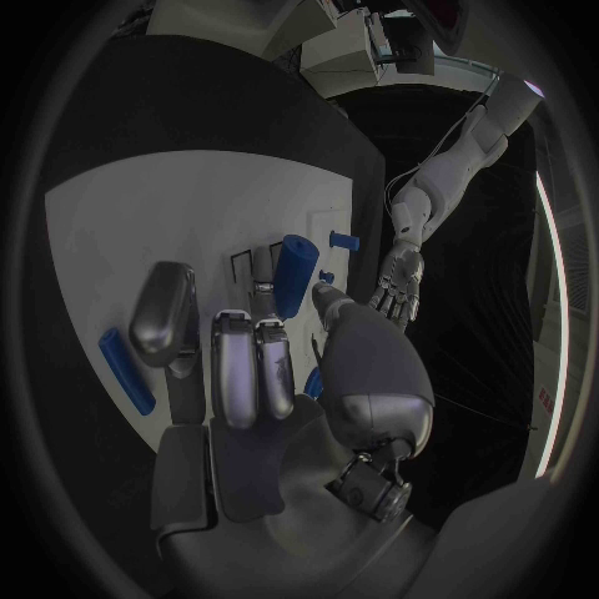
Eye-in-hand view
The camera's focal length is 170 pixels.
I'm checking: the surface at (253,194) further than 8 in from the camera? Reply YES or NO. NO
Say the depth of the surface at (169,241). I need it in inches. Looks like 3.5 in.
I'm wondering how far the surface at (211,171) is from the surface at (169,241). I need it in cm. I'd say 5.1 cm.
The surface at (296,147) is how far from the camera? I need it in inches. The depth is 6.3 in.
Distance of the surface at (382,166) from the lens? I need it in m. 0.457 m, roughly.
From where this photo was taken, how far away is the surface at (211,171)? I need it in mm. Its depth is about 102 mm.
